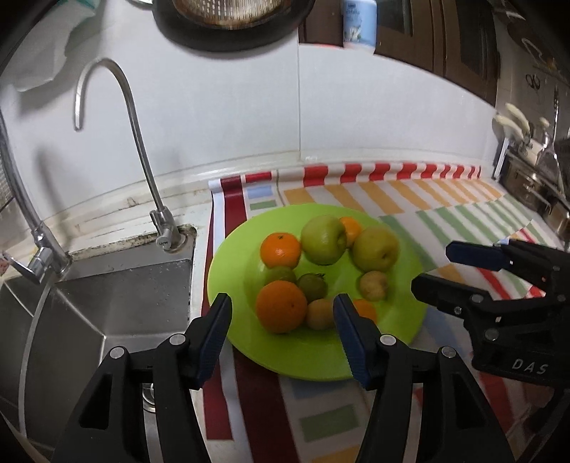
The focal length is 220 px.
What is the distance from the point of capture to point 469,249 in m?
0.125

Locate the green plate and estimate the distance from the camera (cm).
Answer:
(320, 360), 14.4 cm

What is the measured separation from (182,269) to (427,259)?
0.316 metres

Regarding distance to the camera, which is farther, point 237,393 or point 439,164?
point 439,164

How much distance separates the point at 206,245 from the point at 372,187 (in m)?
0.302

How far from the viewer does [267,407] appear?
0.421 feet

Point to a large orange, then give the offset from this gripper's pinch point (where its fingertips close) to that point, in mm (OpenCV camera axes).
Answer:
(281, 311), offset (-1, 15, 22)

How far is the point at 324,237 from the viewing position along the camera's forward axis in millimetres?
205

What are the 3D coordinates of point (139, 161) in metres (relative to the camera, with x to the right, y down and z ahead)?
(-0.238, -0.134, 0.289)

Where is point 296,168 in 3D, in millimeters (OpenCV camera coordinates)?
(23, -119, 343)

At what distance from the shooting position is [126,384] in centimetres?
4.8

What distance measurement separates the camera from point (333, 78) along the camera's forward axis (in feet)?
0.890

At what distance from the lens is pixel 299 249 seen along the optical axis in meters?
0.217

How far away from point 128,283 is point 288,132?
1.100ft

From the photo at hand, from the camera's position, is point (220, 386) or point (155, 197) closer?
point (220, 386)

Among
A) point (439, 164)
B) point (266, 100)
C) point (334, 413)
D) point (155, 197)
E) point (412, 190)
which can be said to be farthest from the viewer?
point (439, 164)

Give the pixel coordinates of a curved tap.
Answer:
[142, 164]

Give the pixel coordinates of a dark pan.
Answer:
(232, 21)

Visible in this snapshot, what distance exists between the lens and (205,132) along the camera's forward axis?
29.3cm

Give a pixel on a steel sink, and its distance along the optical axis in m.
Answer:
[106, 291], 0.235 m

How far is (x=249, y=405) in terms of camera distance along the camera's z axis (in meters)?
0.130

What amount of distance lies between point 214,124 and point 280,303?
280mm
